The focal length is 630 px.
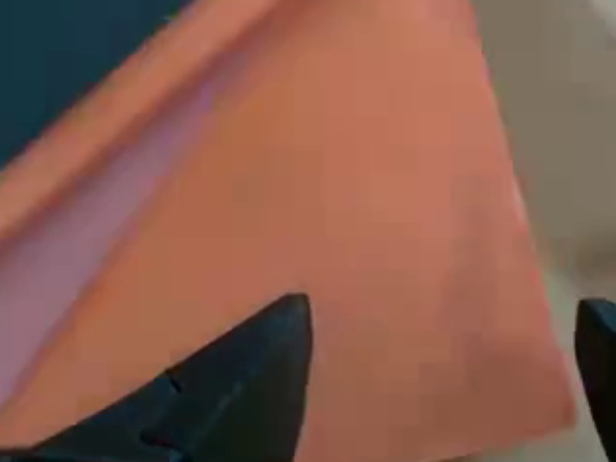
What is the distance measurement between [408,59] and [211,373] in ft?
0.278

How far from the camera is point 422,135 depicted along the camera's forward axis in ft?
0.434

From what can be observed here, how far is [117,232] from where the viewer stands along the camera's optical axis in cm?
14.5

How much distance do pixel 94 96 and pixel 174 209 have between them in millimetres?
28

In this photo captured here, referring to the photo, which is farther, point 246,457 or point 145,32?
point 145,32

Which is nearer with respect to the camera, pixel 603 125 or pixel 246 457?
pixel 246 457

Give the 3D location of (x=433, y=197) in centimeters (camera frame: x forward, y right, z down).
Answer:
(13.1, 2.7, -0.7)

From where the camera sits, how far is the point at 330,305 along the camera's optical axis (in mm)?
132

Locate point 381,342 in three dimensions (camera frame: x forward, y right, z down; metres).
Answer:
(0.128, 0.015, 0.023)

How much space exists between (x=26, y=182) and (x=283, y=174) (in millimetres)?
53

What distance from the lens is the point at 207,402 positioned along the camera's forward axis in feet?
0.227

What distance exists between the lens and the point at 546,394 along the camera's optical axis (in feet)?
0.396

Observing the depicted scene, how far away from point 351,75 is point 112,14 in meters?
0.051

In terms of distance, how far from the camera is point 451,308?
5.01 inches

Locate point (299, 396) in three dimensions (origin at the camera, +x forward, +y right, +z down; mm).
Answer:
(97, -1, 25)

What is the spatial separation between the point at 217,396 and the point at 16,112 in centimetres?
9.3

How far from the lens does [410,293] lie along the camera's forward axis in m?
0.129

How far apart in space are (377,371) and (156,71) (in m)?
0.077

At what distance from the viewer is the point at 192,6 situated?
0.447 feet

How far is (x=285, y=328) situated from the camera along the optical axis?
0.300 feet

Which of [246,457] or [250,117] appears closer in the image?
[246,457]
